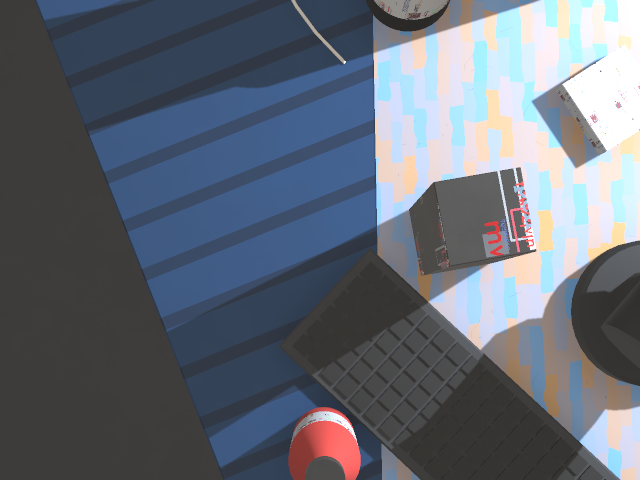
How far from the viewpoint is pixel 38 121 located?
1586mm

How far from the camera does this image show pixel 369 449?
0.94 meters

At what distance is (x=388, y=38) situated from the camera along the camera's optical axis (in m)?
0.97

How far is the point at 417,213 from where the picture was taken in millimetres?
889

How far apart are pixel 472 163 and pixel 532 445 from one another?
27.8 centimetres

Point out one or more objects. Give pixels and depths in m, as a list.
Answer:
- bottle [324,447]: 0.766 m

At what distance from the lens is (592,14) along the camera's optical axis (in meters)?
0.97

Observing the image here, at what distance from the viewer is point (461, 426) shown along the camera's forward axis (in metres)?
0.93

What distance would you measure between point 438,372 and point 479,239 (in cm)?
22.4

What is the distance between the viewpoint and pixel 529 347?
94.7cm

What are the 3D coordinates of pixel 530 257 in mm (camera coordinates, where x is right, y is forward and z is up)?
(207, 953, -17)

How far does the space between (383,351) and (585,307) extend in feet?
0.64

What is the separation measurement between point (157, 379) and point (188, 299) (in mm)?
642

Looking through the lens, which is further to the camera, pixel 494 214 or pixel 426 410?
pixel 426 410

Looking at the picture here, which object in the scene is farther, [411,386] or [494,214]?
[411,386]

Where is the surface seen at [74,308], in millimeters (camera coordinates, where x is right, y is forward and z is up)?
(-396, 1565, -110)

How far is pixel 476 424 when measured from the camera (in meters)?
0.93
